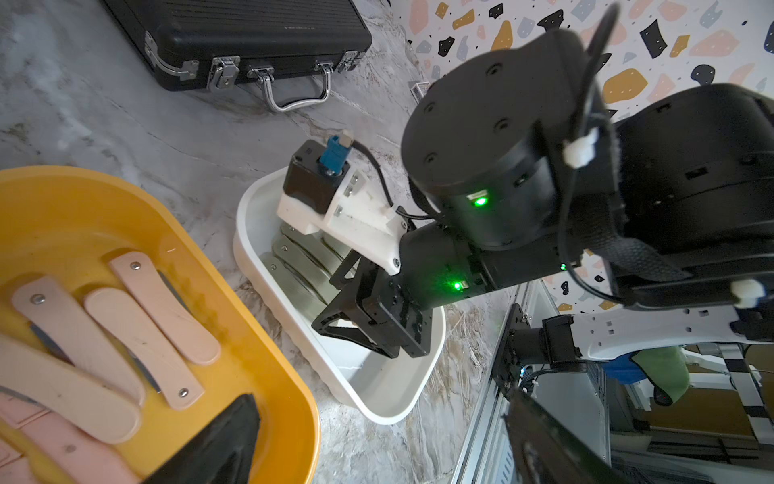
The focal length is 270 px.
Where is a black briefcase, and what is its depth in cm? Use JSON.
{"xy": [235, 38], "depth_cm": 25.0}
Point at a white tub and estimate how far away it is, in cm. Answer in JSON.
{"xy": [390, 414], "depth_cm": 25.1}
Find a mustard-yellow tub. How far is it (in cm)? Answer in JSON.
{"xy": [301, 402], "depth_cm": 20.4}
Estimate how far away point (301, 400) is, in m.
0.204
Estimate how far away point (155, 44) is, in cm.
22.1
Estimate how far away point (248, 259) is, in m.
0.206
